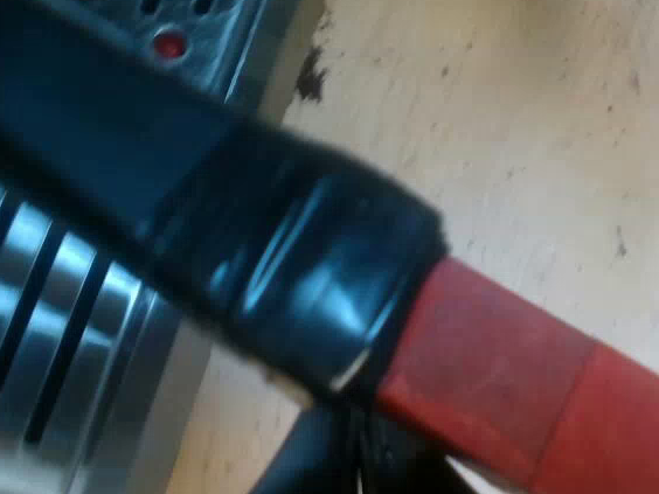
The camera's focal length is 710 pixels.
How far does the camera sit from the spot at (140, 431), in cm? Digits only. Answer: 21.3
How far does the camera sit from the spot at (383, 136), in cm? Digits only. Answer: 29.8
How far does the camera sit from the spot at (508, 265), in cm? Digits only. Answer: 29.2
